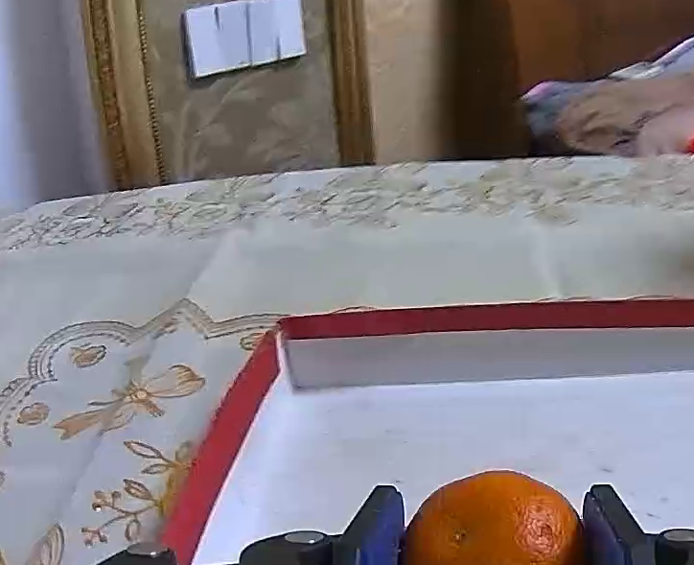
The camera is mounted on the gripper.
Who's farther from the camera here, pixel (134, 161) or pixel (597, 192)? pixel (134, 161)
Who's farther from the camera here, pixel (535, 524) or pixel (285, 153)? pixel (285, 153)
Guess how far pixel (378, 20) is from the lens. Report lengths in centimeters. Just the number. 109
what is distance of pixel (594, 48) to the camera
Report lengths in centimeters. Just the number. 125
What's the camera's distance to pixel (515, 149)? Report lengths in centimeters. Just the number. 116
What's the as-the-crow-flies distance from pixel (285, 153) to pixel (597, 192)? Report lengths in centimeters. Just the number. 60
